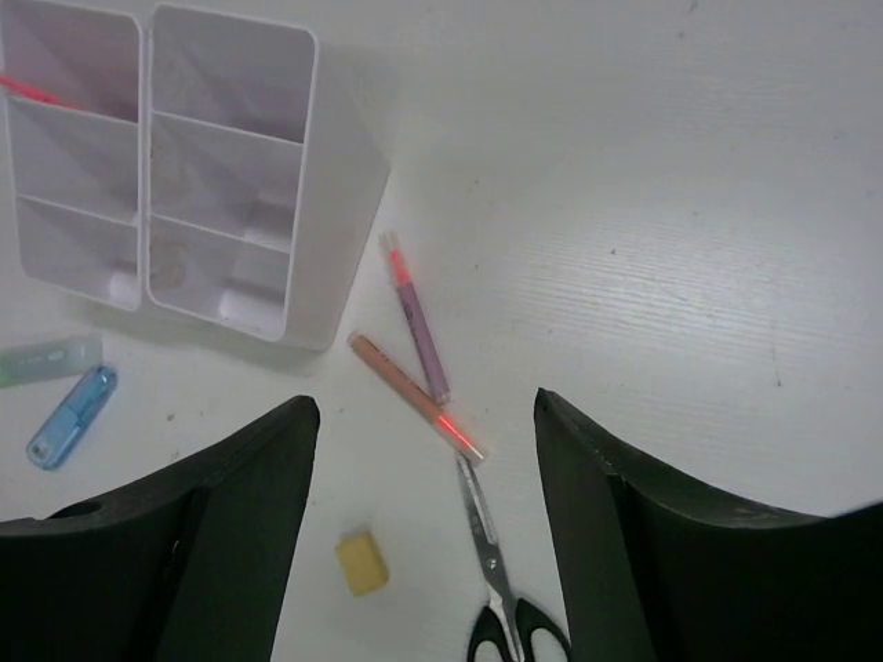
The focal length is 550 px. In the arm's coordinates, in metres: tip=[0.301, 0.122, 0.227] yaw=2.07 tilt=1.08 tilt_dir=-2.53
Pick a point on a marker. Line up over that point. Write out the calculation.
Marker: at (366, 350)
Going straight down, the gripper lands at: (499, 426)
Error right in the picture ≈ -0.085 m
Error up in the picture ≈ 0.050 m
Picture right, in the arm's axes = (cos(yaw), sin(yaw)) = (cos(2.07), sin(2.07)) = (-0.479, 0.878)
Picture up, in the arm's axes = (-sin(yaw), cos(yaw)) = (-0.878, -0.479)
Move = error right * picture right + error up * picture up = -0.085 * (-0.479, 0.878) + 0.050 * (-0.878, -0.479) = (-0.003, -0.099) m
Target = tip + move = (0.301, 0.122) + (-0.003, -0.099) = (0.298, 0.023) m
Length of the move = sqrt((-0.003)^2 + (-0.099)^2) = 0.099 m
Lined up already (within 0.02 m)? 0.099 >= 0.02, so no
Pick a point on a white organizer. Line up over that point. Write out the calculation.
White organizer: at (222, 210)
Going straight down, the gripper lands at: (499, 426)
Error right in the picture ≈ -0.175 m
Error up in the picture ≈ 0.141 m
Picture right, in the arm's axes = (cos(yaw), sin(yaw)) = (cos(2.07), sin(2.07)) = (-0.479, 0.878)
Picture up, in the arm's axes = (-sin(yaw), cos(yaw)) = (-0.878, -0.479)
Move = error right * picture right + error up * picture up = -0.175 * (-0.479, 0.878) + 0.141 * (-0.878, -0.479) = (-0.040, -0.221) m
Target = tip + move = (0.301, 0.122) + (-0.040, -0.221) = (0.261, -0.099) m
Length of the move = sqrt((-0.040)^2 + (-0.221)^2) = 0.225 m
Lined up already (within 0.02 m)? 0.225 >= 0.02, so no
